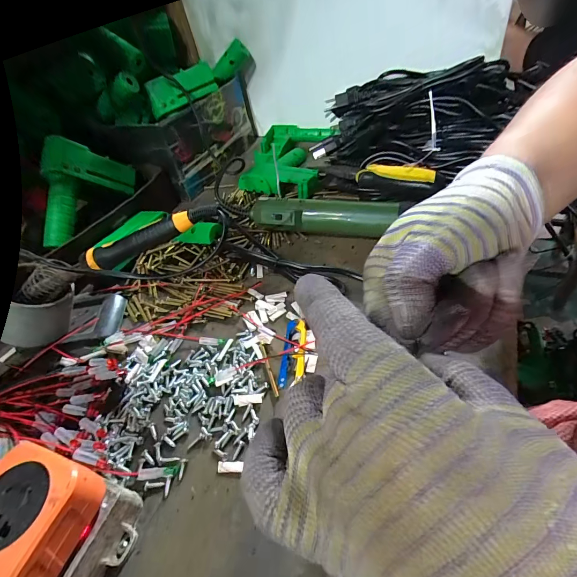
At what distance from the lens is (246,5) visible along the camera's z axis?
0.497m

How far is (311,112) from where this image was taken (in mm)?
709

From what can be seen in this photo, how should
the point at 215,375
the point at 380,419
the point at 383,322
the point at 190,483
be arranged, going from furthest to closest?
the point at 215,375 > the point at 190,483 > the point at 383,322 > the point at 380,419

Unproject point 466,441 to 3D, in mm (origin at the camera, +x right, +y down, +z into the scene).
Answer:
(46, 39, 85)

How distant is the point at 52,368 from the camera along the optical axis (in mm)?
325

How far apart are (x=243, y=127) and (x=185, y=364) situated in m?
0.488

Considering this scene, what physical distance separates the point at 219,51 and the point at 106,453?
0.602 meters

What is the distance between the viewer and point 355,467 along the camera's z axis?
96 mm

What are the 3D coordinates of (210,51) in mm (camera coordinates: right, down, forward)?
(-133, -404, 560)

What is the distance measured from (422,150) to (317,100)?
307 mm

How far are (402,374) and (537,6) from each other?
951mm

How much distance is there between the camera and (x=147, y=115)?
51.4cm

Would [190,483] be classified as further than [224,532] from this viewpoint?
Yes

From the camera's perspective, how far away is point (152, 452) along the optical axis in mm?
249

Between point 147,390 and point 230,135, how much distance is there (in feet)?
1.612

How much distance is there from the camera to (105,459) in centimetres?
24.7

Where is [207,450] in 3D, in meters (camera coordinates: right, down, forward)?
(-0.061, 0.121, 0.246)

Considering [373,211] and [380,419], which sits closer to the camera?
[380,419]

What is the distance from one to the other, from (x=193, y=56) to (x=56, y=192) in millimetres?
337

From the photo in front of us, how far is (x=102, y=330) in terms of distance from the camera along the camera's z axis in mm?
346

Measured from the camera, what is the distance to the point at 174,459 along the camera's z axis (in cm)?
24.4

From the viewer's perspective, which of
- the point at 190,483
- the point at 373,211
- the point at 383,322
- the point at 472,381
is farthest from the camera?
the point at 373,211

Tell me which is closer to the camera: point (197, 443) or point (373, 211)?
point (197, 443)
